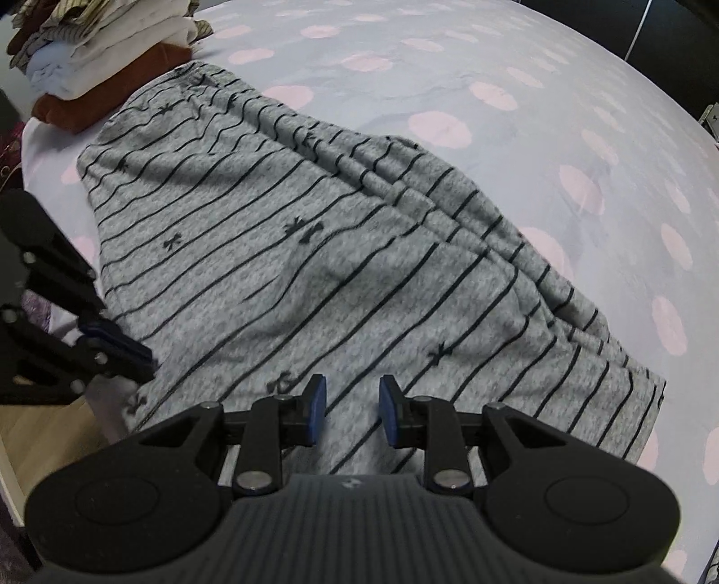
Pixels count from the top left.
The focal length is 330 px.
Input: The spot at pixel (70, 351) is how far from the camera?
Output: About 135 mm.
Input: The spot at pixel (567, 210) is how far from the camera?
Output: About 282 mm.
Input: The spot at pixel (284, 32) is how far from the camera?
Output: About 459 mm.
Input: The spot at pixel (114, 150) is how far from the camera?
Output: About 252 mm.
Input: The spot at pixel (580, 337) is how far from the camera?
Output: About 197 mm.
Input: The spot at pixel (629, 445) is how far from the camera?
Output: About 167 mm.
